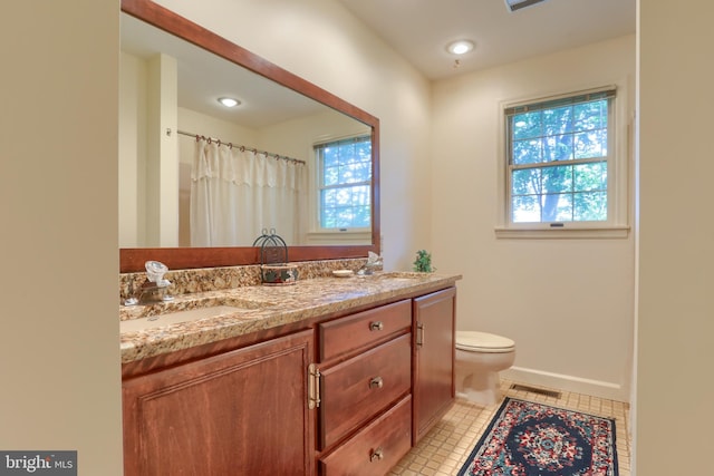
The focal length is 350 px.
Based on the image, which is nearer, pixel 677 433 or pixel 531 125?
pixel 677 433

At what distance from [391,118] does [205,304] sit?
1.96m

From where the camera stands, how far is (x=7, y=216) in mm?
408

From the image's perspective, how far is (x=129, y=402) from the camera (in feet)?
2.24

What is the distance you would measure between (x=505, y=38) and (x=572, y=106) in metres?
0.73

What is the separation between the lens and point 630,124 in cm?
245

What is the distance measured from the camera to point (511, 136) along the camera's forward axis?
2.93 meters

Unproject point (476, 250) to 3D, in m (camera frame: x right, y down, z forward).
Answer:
(1.02, 0.10, 3.03)

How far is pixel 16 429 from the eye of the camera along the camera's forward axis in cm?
41

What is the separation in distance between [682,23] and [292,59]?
1545mm

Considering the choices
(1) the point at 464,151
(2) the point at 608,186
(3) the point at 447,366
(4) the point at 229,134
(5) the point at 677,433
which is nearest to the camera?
(5) the point at 677,433

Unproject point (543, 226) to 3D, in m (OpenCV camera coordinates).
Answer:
(1.46, -0.09, 2.77)

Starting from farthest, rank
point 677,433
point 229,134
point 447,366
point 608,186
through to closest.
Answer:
point 608,186 > point 447,366 > point 229,134 > point 677,433

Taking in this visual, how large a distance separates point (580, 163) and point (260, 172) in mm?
2345

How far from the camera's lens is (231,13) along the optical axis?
1.54 meters

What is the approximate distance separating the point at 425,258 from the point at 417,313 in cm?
108

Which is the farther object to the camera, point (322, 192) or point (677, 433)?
point (322, 192)

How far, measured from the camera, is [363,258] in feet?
7.75

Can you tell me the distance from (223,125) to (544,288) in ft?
8.30

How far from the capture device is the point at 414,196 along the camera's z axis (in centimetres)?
297

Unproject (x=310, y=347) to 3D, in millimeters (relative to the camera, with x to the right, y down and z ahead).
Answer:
(-144, 341, 1107)

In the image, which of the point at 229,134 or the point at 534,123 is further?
the point at 534,123

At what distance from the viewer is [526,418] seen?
7.30 feet
